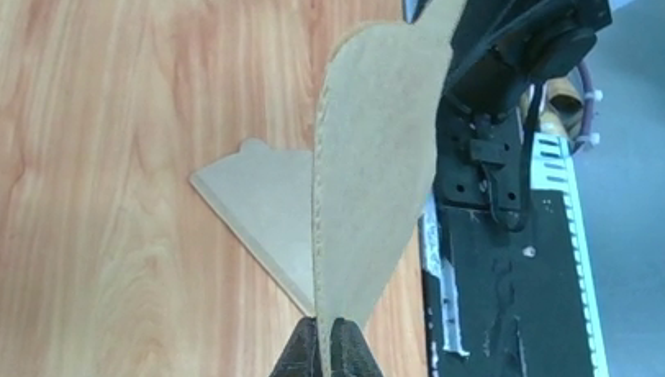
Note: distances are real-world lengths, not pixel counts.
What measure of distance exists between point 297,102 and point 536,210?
0.612 feet

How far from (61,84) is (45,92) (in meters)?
0.011

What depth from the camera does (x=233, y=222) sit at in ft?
1.417

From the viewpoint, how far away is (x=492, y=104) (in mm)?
502

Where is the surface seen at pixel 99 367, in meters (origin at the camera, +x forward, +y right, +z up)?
(0.370, -0.124, -0.096)

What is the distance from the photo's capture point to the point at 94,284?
390 mm

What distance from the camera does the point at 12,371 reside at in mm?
356

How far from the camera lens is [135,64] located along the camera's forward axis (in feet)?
1.522

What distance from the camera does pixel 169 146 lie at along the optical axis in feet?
1.459

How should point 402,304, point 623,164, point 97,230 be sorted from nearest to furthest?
point 97,230 → point 402,304 → point 623,164

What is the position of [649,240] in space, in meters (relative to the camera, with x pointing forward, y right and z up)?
(0.531, 0.239, -0.040)

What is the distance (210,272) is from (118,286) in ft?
0.172

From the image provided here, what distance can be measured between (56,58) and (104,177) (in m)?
0.087

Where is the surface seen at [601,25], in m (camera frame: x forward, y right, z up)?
(0.432, 0.161, 0.097)

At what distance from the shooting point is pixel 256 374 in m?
0.395

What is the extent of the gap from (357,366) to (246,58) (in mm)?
405

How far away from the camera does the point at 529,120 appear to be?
20.72 inches

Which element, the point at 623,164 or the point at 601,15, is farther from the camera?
the point at 623,164

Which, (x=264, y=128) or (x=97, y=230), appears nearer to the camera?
(x=97, y=230)

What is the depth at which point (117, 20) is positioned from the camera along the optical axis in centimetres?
47.6

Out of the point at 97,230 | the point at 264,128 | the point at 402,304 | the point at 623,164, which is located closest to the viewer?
the point at 97,230

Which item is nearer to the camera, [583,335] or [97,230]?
[97,230]

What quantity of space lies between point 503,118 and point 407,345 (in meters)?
0.187
